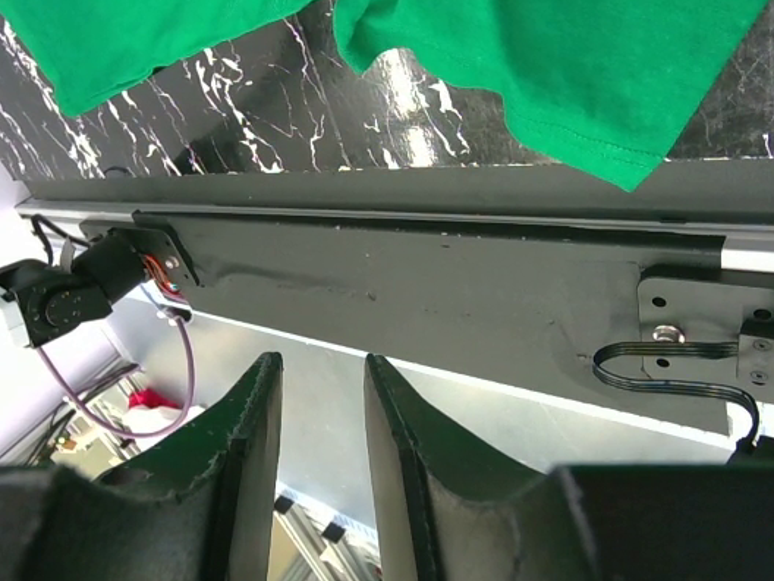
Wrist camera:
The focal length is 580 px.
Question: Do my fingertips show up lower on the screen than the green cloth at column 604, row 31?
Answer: yes

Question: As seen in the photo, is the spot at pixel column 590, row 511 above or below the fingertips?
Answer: below

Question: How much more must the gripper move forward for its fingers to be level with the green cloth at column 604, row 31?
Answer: roughly 5.3 inches

